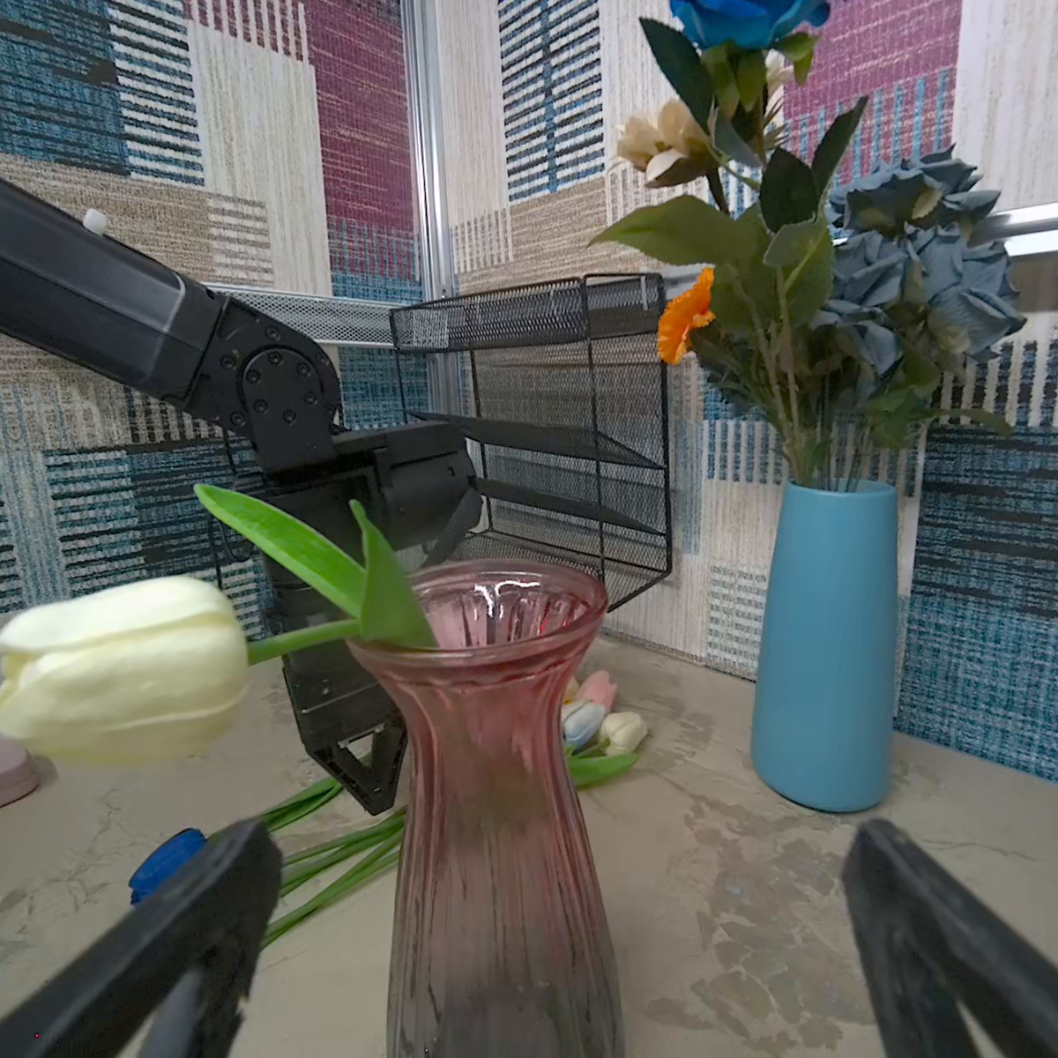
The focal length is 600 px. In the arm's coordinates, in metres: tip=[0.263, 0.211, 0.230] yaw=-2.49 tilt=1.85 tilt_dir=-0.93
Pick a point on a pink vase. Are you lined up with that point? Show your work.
Pink vase: pixel (502, 975)
Spot straight below the gripper: below the picture
Error right in the picture ≈ -0.022 m
Error up in the picture ≈ 0.098 m
Picture right, in the arm's axes = (cos(yaw), sin(yaw)) = (cos(-2.49), sin(-2.49)) = (-0.795, -0.606)
Picture up, in the arm's axes = (-sin(yaw), cos(yaw)) = (0.606, -0.795)
Move = error right × picture right + error up × picture up = -0.022 × (-0.795, -0.606) + 0.098 × (0.606, -0.795) = (0.077, -0.065) m
New position = tip + move = (0.263, 0.211) + (0.077, -0.065) = (0.340, 0.146) m
Distance to move = √(0.077² + (-0.065)²) = 0.101 m
Lined up (within 0.02 m)? 0.101 ≥ 0.02, so no
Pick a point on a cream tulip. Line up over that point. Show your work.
Cream tulip: pixel (126, 663)
Spot straight below the gripper: below the picture
Error right in the picture ≈ -0.082 m
Error up in the picture ≈ 0.025 m
Picture right, in the arm's axes = (cos(yaw), sin(yaw)) = (cos(-2.49), sin(-2.49)) = (-0.795, -0.606)
Picture up, in the arm's axes = (-sin(yaw), cos(yaw)) = (0.606, -0.795)
Move = error right × picture right + error up × picture up = -0.082 × (-0.795, -0.606) + 0.025 × (0.606, -0.795) = (0.080, 0.030) m
New position = tip + move = (0.263, 0.211) + (0.080, 0.030) = (0.343, 0.241) m
Distance to move = √(0.080² + 0.030²) = 0.085 m
Lined up before moving (within 0.02 m)? 0.085 ≥ 0.02, so no
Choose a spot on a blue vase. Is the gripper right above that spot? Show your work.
Blue vase: pixel (826, 648)
Spot straight below the gripper: below the picture
Error right in the picture ≈ 0.182 m
Error up in the picture ≈ 0.296 m
Picture right, in the arm's axes = (cos(yaw), sin(yaw)) = (cos(-2.49), sin(-2.49)) = (-0.795, -0.606)
Picture up, in the arm's axes = (-sin(yaw), cos(yaw)) = (0.606, -0.795)
Move = error right × picture right + error up × picture up = 0.182 × (-0.795, -0.606) + 0.296 × (0.606, -0.795) = (0.035, -0.346) m
New position = tip + move = (0.263, 0.211) + (0.035, -0.346) = (0.298, -0.135) m
Distance to move = √(0.035² + (-0.346)²) = 0.348 m
Lined up (within 0.02 m)? 0.348 ≥ 0.02, so no
